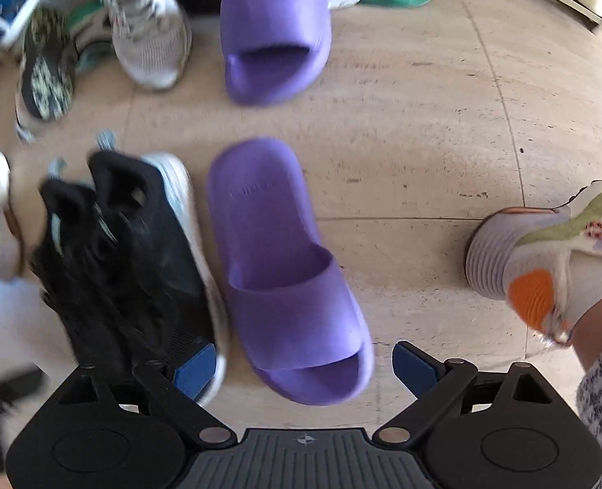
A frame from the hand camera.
Please tell me the depth of pixel <90, 391> as seen from the camera. Round it.
Answer:
About 0.07 metres
How far would I have to move to get from pixel <324, 3> to pixel <273, 94> in a straight line? Round it.
Answer:
About 0.10 metres
Distance, pixel <261, 171> to pixel <346, 26>? Round it.
Answer:
About 0.19 metres
Which one is less deep in the scene, pixel <456, 97> or pixel <324, 3>?
Answer:
Pixel <324, 3>
How far away from the viewer does pixel <346, 26> sit? Round it.
Answer:
About 0.26 metres
Compute the norm of the vector from pixel <90, 391> to pixel <362, 228>. Round it.
Answer:
About 0.23 metres
